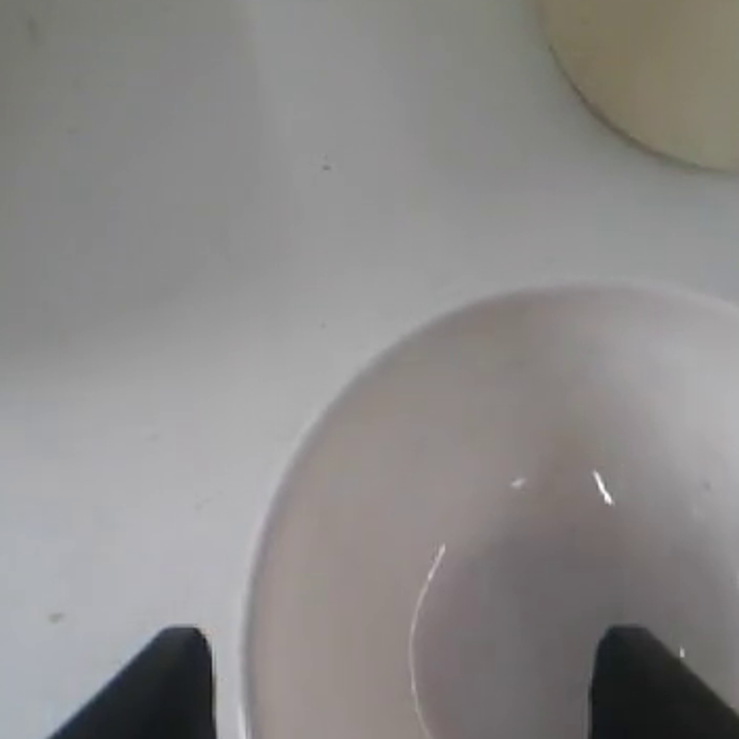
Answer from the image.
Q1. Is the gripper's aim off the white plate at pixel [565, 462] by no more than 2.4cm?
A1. no

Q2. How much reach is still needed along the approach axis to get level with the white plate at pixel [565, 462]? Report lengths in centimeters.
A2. 9

